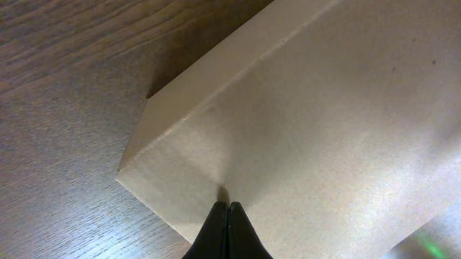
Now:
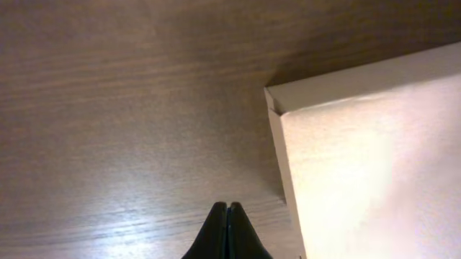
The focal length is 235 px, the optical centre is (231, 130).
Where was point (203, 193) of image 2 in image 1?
[58, 237]
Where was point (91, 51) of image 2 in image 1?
out of view
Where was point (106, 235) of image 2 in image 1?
out of view
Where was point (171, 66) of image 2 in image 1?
out of view
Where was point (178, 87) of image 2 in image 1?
out of view
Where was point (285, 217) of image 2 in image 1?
[169, 228]
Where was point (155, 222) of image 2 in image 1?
out of view
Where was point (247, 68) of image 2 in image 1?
[26, 79]
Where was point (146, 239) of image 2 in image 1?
out of view
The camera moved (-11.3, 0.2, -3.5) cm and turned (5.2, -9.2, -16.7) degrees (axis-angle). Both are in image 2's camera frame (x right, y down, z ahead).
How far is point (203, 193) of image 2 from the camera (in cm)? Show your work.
Same point in image 1: (58, 237)
Lens distortion: small
Without the rotation = (58, 237) rotated by (-5.2, 9.2, 16.7) degrees = (82, 204)
Parallax in x = 82 − 203 = -121 px
Pixels from centre = 82 − 231 = -149 px
Depth = (focal length × move right − pixels from centre × move ahead) / parallax = (235 × (-11.3) − (-149) × (-3.5)) / (-121) = (-2655.5 − 521.5) / (-121) = -3177 / (-121) = 26.3 cm
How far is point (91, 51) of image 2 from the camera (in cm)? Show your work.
Same point in image 1: out of view, so can't triangulate
Depth ≈ 21.6 cm
